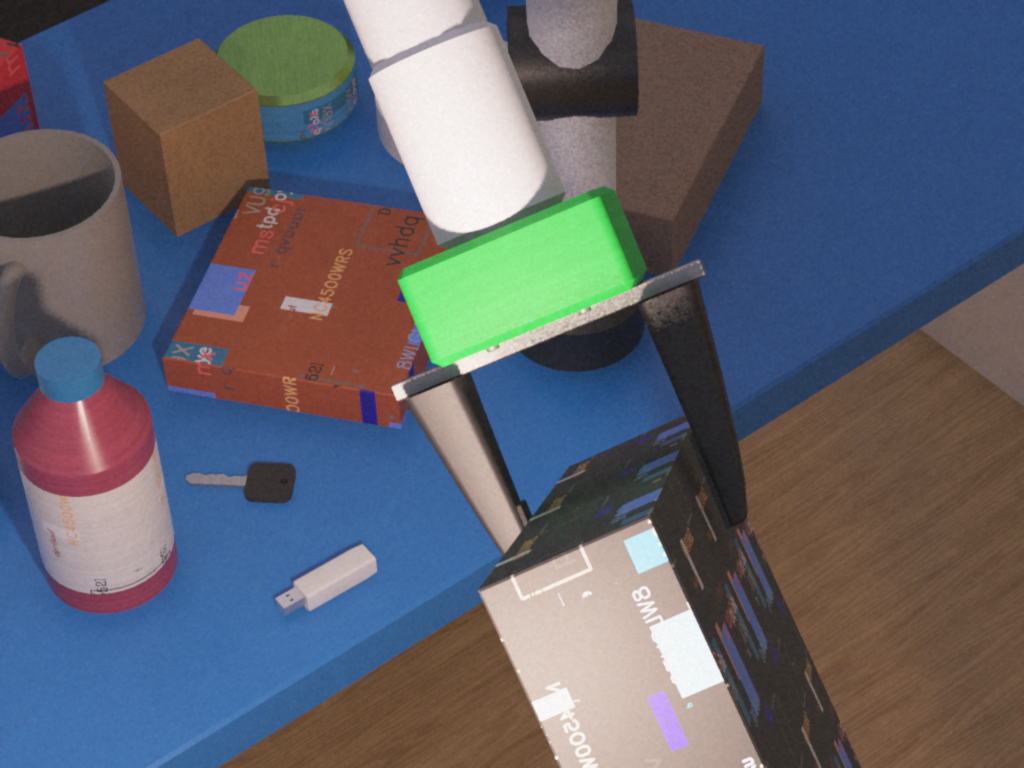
From where this photo was taken, how far away is the spot at [23, 37]?
A. 4.2 m
B. 1.9 m
C. 2.8 m
-> B
Say how far the plug at [328, 580] is from the box at [187, 135].
A. 2.2 m
B. 0.3 m
C. 1.1 m
D. 0.6 m
-> B
What distance separates the can at [295, 74] from the camera?
A. 2.2 m
B. 1.5 m
C. 1.0 m
D. 3.3 m
-> B
